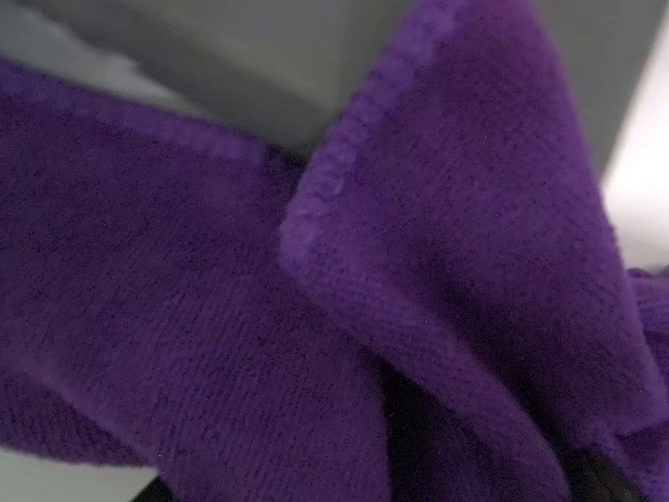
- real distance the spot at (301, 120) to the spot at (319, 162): 9 millimetres
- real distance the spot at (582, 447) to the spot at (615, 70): 66 millimetres
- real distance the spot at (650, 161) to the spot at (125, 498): 142 millimetres
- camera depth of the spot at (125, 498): 102 millimetres
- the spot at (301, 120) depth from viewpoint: 75 millimetres
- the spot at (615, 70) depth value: 72 millimetres
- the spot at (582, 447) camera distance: 81 millimetres
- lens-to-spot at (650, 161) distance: 105 millimetres
